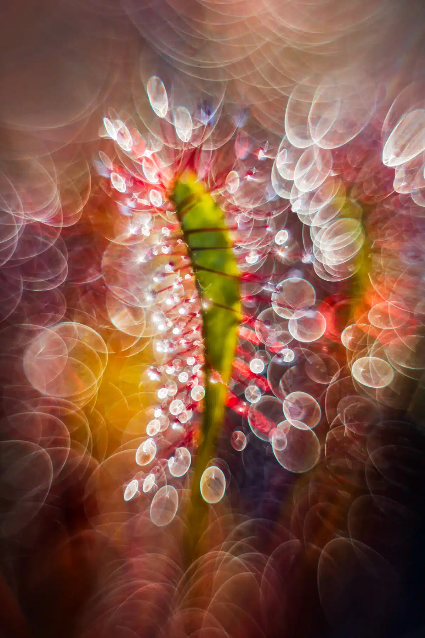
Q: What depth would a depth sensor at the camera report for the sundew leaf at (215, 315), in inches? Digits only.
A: 0.7
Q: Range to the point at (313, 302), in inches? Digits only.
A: 0.8
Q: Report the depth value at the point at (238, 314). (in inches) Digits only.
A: 0.8
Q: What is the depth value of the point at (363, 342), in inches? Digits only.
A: 0.8
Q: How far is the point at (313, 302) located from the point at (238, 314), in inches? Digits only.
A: 0.2
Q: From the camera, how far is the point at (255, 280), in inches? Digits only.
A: 0.8
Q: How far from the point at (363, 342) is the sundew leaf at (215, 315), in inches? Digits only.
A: 0.4
